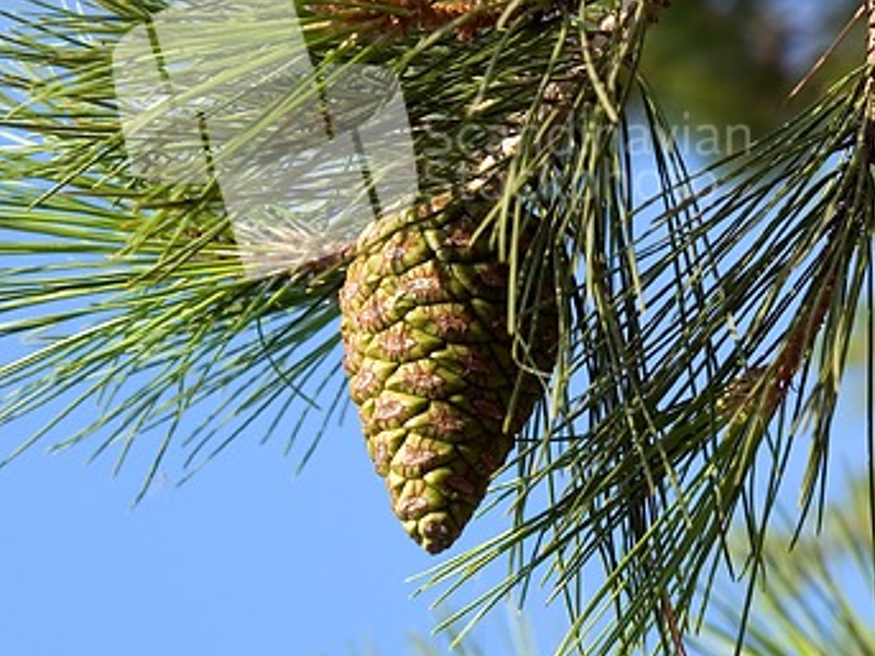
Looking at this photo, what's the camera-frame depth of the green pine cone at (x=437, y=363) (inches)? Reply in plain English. The camera is 30.1 inches from the green pine cone at (x=437, y=363).
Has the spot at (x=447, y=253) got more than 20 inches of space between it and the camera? yes
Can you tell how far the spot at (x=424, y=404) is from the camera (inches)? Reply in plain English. Somewhere near 30.0 inches.
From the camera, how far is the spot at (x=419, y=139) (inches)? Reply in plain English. The camera is 31.0 inches from the spot at (x=419, y=139).
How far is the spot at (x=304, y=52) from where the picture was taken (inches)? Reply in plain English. It's about 29.4 inches away.
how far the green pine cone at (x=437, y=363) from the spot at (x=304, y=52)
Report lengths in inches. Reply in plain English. About 3.3 inches.
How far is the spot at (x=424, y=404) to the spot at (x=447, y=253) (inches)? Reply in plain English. Roughly 1.5 inches in a straight line.
